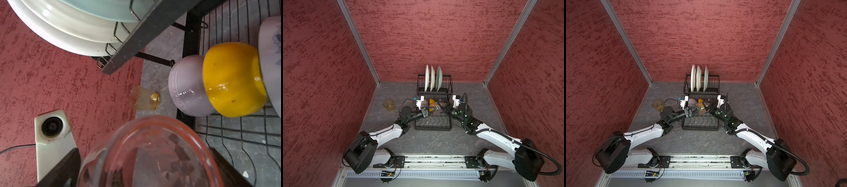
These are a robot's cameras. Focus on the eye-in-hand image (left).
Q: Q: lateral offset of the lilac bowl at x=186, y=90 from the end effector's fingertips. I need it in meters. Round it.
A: 0.08 m to the right.
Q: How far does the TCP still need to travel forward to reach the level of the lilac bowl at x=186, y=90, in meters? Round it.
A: 0.15 m.
